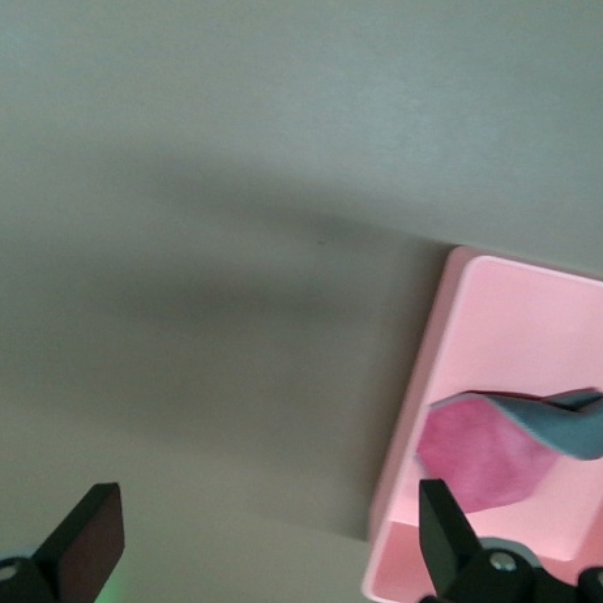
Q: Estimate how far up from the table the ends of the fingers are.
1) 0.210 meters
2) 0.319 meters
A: 2) 0.319 meters
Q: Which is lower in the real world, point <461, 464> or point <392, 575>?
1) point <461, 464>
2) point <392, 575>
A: 1) point <461, 464>
